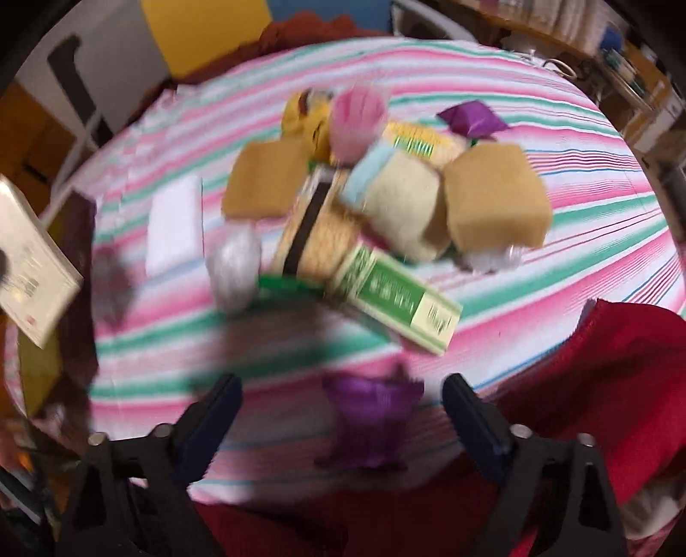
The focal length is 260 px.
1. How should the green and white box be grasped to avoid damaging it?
Gently, by its sides, without crushing it.
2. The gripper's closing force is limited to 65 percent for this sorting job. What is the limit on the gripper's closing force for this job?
65 percent.
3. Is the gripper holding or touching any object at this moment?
The gripper does not appear to be holding anything, although a shiny purple object lies between its open jaws.
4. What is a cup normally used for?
Holding drinks.
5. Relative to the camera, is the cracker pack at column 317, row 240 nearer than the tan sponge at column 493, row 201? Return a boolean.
False
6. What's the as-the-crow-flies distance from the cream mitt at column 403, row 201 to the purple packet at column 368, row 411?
I'd say 120 millimeters.
